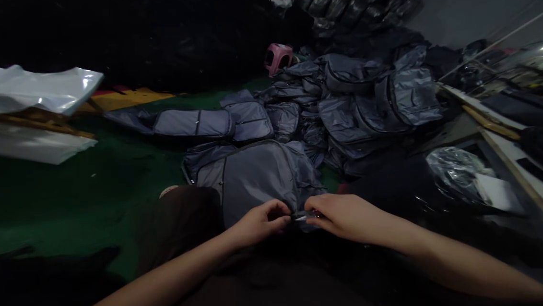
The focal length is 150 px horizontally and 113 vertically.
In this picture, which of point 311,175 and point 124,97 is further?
point 124,97

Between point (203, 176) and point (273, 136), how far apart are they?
69.4cm

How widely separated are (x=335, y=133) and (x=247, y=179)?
0.848m

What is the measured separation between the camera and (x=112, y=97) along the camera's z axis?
1204 millimetres

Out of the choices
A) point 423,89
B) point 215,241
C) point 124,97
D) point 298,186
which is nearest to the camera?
point 215,241

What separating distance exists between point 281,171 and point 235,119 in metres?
0.964

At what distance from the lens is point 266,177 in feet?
1.273

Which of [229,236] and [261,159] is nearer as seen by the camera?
[229,236]

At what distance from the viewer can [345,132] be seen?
102.8cm

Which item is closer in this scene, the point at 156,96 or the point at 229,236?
the point at 229,236

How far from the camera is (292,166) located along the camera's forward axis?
14.31 inches

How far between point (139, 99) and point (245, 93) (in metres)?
0.887

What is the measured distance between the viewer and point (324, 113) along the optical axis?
106.6cm

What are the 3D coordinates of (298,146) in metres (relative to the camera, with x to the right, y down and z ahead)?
(0.076, -0.023, 0.427)

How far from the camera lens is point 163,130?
995 mm

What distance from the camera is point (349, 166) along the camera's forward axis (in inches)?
45.63

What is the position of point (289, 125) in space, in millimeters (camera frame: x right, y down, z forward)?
(141, -276, 1159)

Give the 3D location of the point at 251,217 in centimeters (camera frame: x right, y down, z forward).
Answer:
(-3.5, 15.1, 27.1)

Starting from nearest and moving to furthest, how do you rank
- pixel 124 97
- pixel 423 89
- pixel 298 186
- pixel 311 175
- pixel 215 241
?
pixel 215 241
pixel 298 186
pixel 311 175
pixel 423 89
pixel 124 97

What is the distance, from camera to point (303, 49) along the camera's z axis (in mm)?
2366

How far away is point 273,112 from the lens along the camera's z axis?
1283 millimetres

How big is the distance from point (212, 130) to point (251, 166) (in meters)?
0.732

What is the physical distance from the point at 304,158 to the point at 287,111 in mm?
935
